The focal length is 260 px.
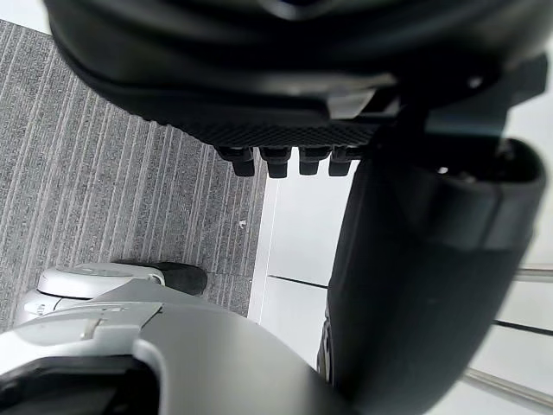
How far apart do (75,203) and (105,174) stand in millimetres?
78

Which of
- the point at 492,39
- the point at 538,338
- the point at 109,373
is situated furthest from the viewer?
the point at 538,338

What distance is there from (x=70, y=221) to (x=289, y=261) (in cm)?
42.6

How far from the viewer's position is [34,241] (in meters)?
0.46

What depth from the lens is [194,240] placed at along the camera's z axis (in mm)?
577

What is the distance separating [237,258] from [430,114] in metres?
0.60

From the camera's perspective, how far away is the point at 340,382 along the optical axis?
0.07m

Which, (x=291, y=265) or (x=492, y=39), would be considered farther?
(x=291, y=265)

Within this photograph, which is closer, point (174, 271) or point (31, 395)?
point (31, 395)

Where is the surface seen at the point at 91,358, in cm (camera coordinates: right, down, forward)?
(-5.0, 3.5, 6.4)

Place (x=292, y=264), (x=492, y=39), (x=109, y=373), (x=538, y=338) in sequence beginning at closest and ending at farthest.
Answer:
(x=492, y=39), (x=109, y=373), (x=538, y=338), (x=292, y=264)

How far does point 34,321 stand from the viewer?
0.09 metres

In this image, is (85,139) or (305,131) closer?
(305,131)

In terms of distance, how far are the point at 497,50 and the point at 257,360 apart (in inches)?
3.22

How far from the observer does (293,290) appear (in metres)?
0.44

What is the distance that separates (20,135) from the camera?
1.523ft

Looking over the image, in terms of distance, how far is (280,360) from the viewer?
0.07 metres

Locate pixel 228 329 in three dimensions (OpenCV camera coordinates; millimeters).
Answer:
(-19, 34, 79)

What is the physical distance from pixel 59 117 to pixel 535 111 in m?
0.70

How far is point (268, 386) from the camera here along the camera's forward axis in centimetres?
6.1

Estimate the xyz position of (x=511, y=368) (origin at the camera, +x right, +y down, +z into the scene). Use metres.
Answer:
(0.137, 0.092, 0.157)

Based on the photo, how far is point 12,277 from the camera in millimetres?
447

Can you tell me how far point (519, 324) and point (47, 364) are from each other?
0.732 feet
